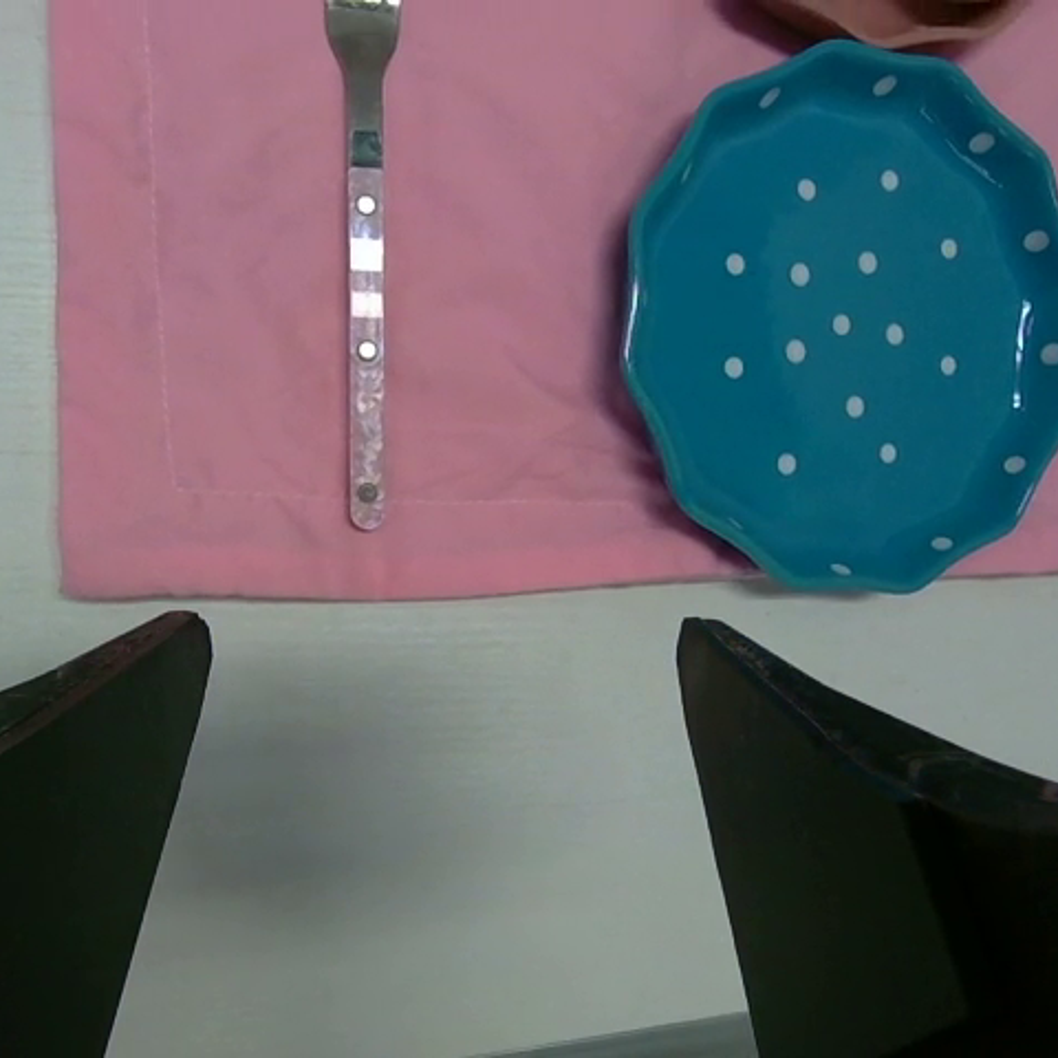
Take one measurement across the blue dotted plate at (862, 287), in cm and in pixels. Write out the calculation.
Real size: about 19.0 cm
Edges: (842, 586), (870, 49)
Size in pixels = sqrt((870 - 842)^2 + (586 - 49)^2) = 538 px
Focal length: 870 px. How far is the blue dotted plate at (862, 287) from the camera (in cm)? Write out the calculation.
Depth = focal length * real size / size in pixels = 870 * 19.0 / 538 = 30.7 cm
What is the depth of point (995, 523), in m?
0.330
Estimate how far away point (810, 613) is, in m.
0.338
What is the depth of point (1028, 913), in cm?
5.8
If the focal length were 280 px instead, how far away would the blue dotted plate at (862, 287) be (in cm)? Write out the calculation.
Depth = focal length * real size / size in pixels = 280 * 19.0 / 538 = 9.9 cm
